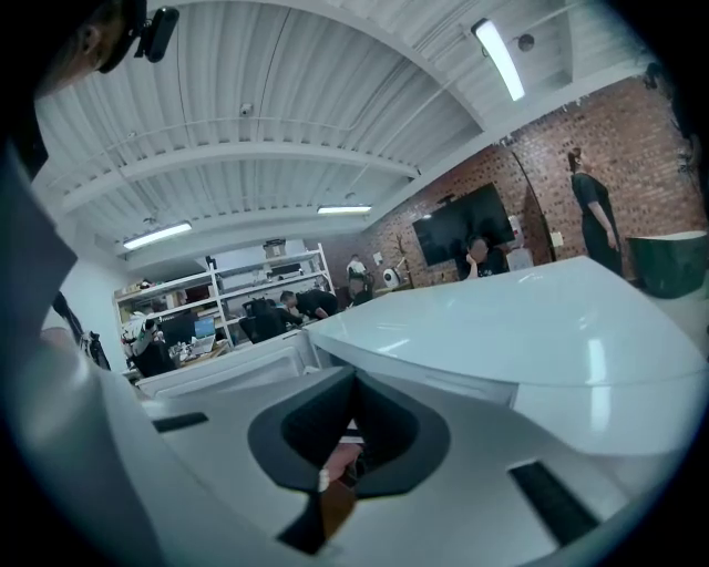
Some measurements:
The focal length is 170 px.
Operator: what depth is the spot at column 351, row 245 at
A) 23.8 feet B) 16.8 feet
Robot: B) 16.8 feet
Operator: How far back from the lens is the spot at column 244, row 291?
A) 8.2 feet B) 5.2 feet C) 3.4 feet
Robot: A) 8.2 feet
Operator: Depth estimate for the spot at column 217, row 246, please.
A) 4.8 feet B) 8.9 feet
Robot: B) 8.9 feet
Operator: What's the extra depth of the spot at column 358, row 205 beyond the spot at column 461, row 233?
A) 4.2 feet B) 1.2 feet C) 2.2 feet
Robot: A) 4.2 feet
